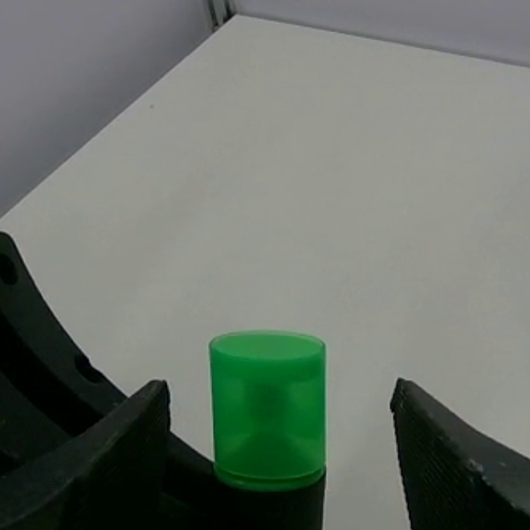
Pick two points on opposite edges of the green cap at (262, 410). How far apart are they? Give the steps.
Actual size ≈ 2.5 cm
Opposite edges: (214, 410), (323, 410)
Apparent size = 323 - 214 = 109 px
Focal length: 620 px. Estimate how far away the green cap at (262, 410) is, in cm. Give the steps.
Distance from the camera = focal length * actual size / apparent size = 620 * 2.5 / 109 = 14.2 cm
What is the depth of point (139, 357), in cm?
46.4
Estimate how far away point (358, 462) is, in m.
0.388
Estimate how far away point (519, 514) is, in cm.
7.5
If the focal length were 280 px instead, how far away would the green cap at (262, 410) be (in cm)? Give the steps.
Distance from the camera = focal length * actual size / apparent size = 280 * 2.5 / 109 = 6.4 cm
